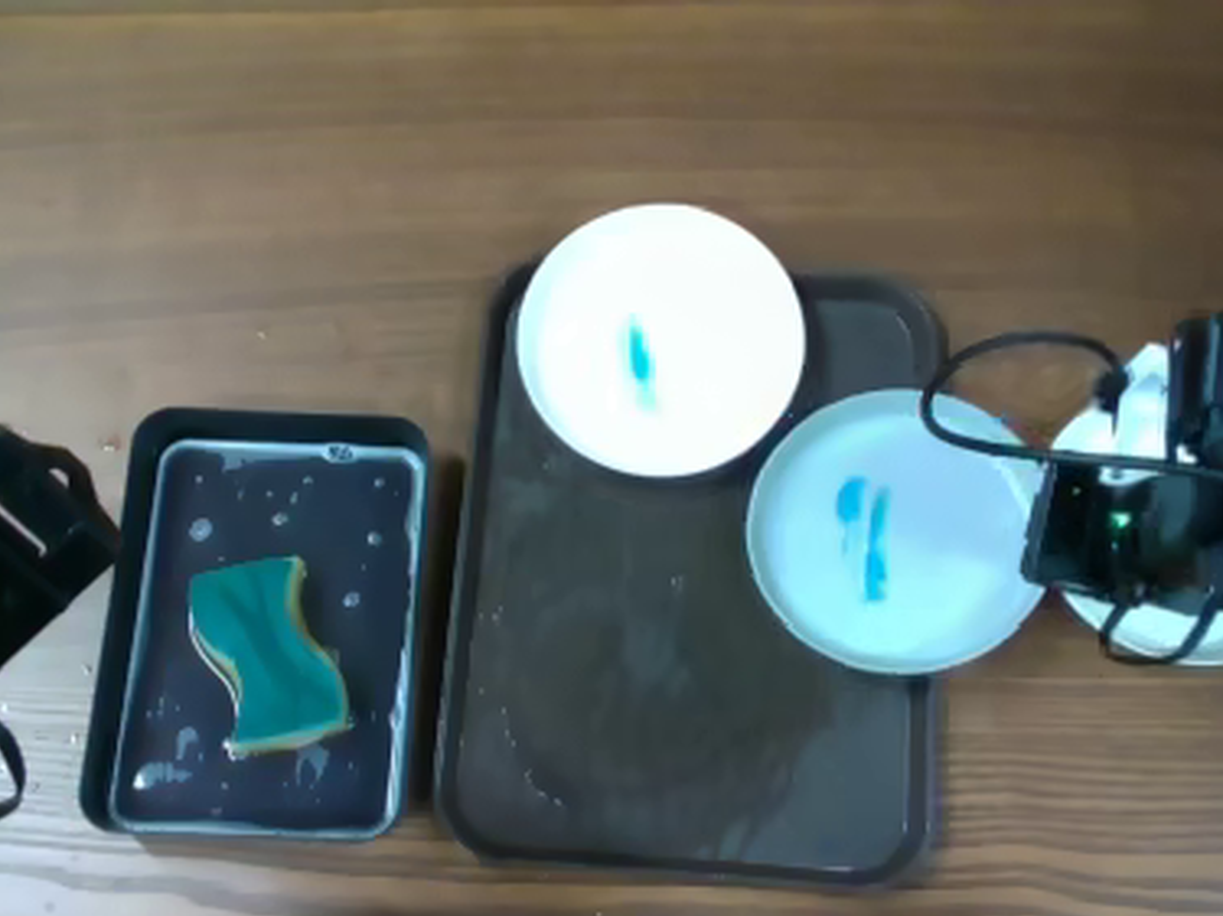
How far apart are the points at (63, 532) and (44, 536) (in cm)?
0.8
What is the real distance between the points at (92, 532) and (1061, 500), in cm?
50.2
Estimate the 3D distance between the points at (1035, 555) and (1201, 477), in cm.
16.5
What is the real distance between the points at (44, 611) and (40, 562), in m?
0.02
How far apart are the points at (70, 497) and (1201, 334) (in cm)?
52.2
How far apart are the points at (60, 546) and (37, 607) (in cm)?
2.7
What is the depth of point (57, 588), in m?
0.55
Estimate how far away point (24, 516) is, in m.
0.56
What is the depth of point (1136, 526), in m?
0.75
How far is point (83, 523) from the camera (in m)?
0.56
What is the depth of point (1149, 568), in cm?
75.4
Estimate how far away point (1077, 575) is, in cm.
80.0
